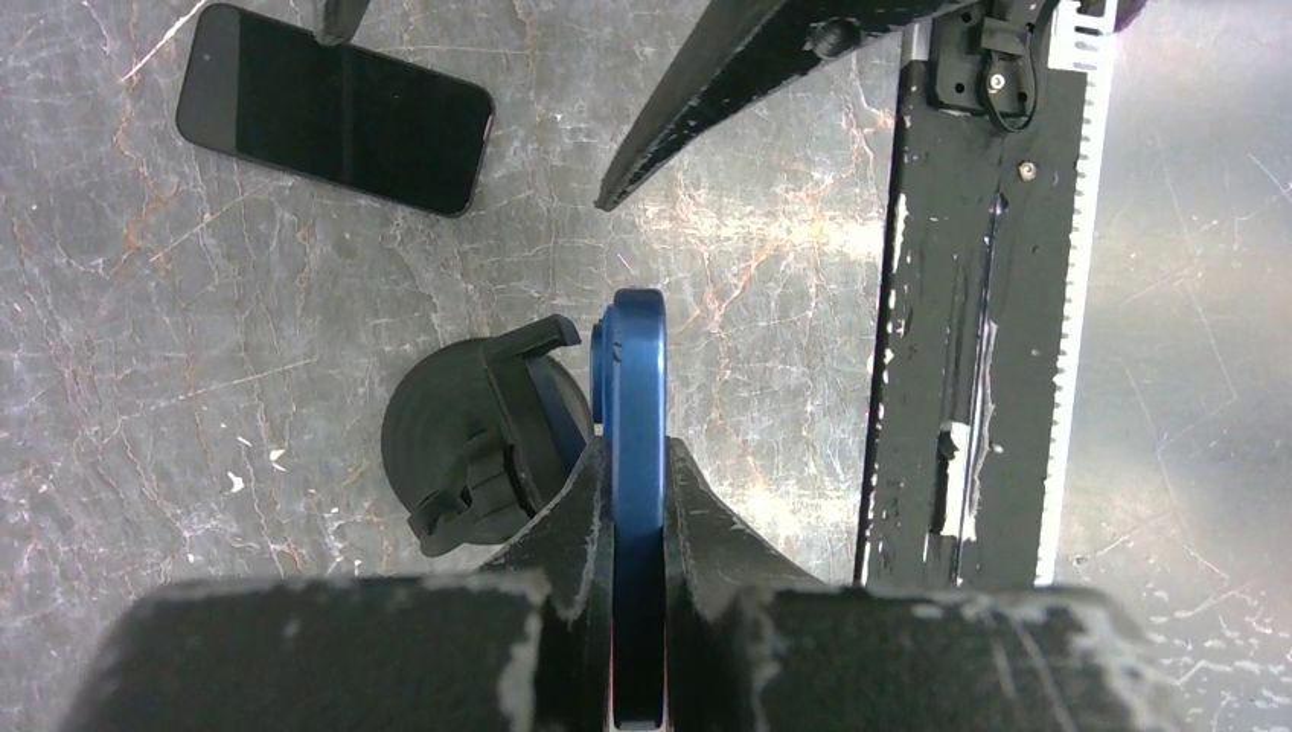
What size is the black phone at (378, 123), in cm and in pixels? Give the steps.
Real size ≈ 14.7 cm
Opposite edges: (187, 67), (482, 154)
Size in the image = √((482 - 187)² + (154 - 67)²) = 308 px
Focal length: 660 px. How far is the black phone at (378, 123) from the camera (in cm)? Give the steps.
Depth = focal length × real size / size in the image = 660 × 14.7 / 308 = 31.5 cm
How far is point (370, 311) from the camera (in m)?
0.350
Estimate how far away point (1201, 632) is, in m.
0.430
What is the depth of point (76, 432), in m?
0.335
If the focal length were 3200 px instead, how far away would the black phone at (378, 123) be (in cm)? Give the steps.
Depth = focal length × real size / size in the image = 3200 × 14.7 / 308 = 152.7 cm
